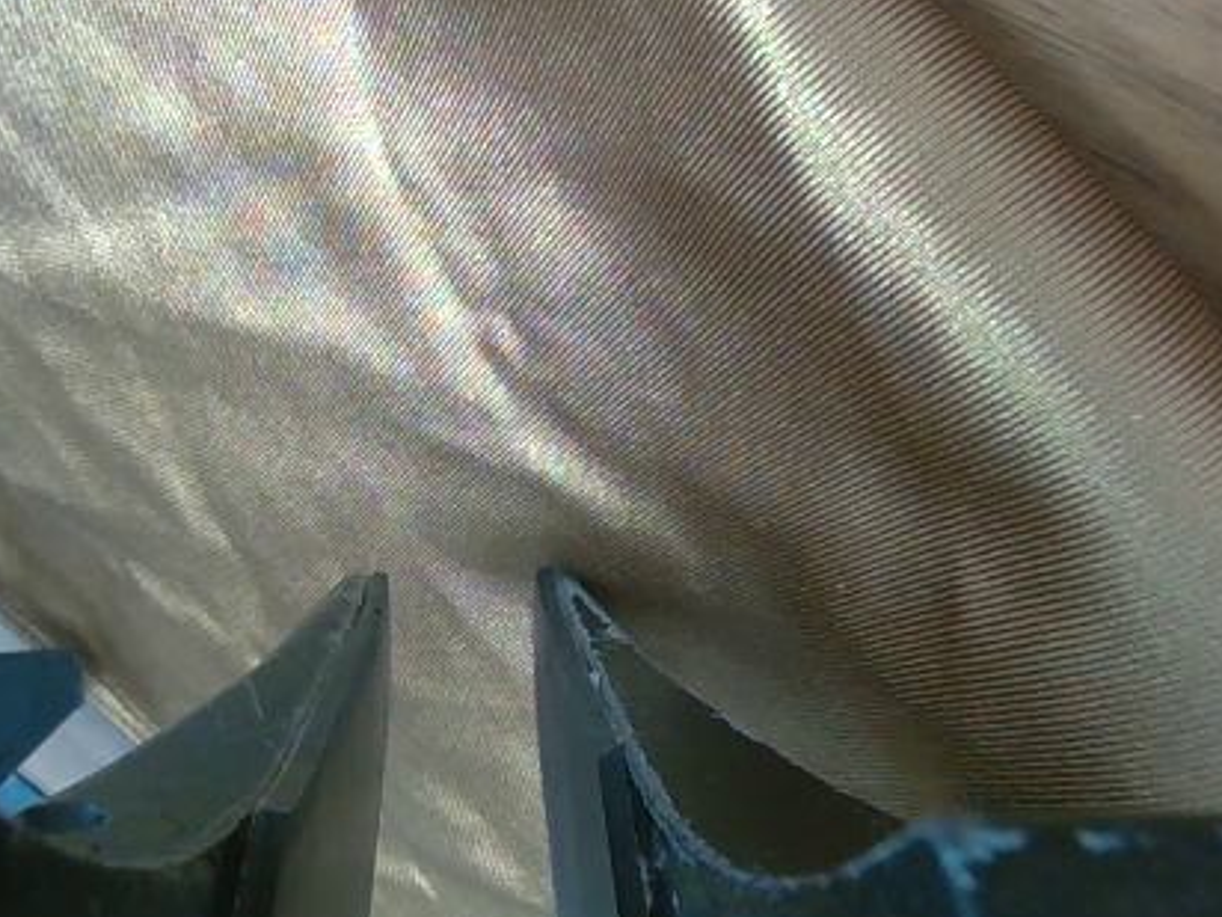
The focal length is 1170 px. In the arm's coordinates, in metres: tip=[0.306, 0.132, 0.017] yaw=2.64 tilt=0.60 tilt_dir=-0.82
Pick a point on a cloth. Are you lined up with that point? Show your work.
Cloth: at (244, 164)
Where the gripper would land if lowered straight down: (483, 570)
Gap right in the image ~ -0.033 m
Gap up in the image ~ 0.049 m
Image right, in the arm's axes = (cos(yaw), sin(yaw)) = (cos(2.64), sin(2.64)) = (-0.877, 0.481)
Image up, in the arm's axes = (-sin(yaw), cos(yaw)) = (-0.481, -0.877)
Move = gap right * image right + gap up * image up = -0.033 * (-0.877, 0.481) + 0.049 * (-0.481, -0.877) = (0.005, -0.059) m
Target = tip + move = (0.306, 0.132) + (0.005, -0.059) = (0.311, 0.073) m
Length of the move = sqrt(0.005**2 + (-0.059)**2) = 0.059 m
Lined up (within 0.02 m)? 0.059 >= 0.02, so no
